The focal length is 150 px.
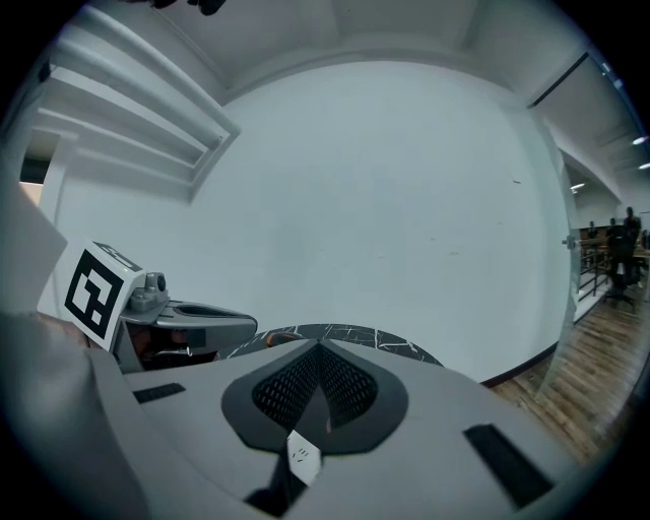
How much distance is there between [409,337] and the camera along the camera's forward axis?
0.648m

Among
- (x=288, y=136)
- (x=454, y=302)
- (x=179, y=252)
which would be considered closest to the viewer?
(x=454, y=302)

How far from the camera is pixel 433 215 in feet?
2.030

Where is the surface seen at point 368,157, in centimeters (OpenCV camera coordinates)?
(23.2, -53.5, 66.7)

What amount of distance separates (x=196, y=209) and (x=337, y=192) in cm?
95.6

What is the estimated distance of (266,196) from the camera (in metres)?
0.765

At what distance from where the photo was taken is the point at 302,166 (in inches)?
28.62

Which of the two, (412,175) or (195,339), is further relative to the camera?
(412,175)

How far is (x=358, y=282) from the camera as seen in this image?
69.7 centimetres

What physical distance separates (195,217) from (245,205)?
1.427 ft

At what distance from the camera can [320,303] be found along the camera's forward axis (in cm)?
72.8

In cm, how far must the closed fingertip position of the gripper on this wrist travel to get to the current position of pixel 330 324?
63.3

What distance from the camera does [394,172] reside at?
25.45 inches

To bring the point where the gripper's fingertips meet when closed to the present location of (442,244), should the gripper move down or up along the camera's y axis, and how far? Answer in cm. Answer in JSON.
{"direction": "up", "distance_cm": 14.5}

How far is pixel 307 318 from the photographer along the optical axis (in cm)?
73.8

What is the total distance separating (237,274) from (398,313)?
2.856ft

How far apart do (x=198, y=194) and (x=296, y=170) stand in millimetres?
741

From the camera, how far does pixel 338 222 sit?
2.322 ft

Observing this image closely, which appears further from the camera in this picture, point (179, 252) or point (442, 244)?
point (179, 252)

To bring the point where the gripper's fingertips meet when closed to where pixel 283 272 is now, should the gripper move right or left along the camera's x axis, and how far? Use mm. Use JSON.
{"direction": "left", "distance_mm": 187}

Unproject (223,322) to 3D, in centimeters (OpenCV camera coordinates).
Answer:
(-9.3, 5.6, 12.5)

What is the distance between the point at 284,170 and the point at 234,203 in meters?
0.358

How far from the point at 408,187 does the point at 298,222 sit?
57.3cm

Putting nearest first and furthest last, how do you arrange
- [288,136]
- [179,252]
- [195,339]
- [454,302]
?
[195,339] → [454,302] → [288,136] → [179,252]

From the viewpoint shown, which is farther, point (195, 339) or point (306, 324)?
point (306, 324)

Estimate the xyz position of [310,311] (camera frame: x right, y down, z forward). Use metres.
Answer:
(-0.059, 0.236, 0.736)

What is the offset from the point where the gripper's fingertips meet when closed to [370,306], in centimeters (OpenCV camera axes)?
(23.2, 14.7, 58.0)
